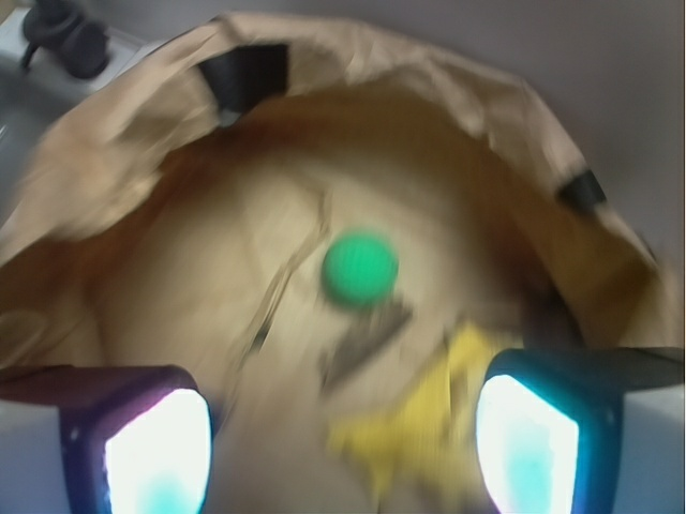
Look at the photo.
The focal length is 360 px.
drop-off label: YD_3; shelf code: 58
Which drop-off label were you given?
The drop-off label is YD_3.

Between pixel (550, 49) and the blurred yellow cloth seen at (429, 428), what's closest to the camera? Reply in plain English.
In the comparison between pixel (550, 49) and the blurred yellow cloth seen at (429, 428), the closer to the camera is pixel (550, 49).

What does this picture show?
It shows a blurry view from above into an open brown paper-like bag or lined container holding a few objects, with two glowing gripper fingers at the bottom edge.

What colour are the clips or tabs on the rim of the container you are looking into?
Black

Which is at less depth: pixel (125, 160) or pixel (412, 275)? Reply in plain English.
Of pixel (125, 160) and pixel (412, 275), the lower depth value goes to pixel (125, 160).

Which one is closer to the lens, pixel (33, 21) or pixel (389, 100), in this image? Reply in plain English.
Of the two, pixel (33, 21) and pixel (389, 100), the one nearest the camera is pixel (389, 100).

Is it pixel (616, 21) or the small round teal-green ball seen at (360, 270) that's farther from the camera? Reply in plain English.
Between pixel (616, 21) and the small round teal-green ball seen at (360, 270), the object deeper in the scene is the small round teal-green ball seen at (360, 270).

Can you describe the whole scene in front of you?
You are looking down into a crumpled brown paper-like bag or liner, held open with black clips or tabs on its rim. Inside are a round green object, a dark greyish strip, a yellow irregularly shaped item and a thin string-like line. Your two gripper fingers glow brightly at the lower left and lower right, and the area outside the bag is grey.

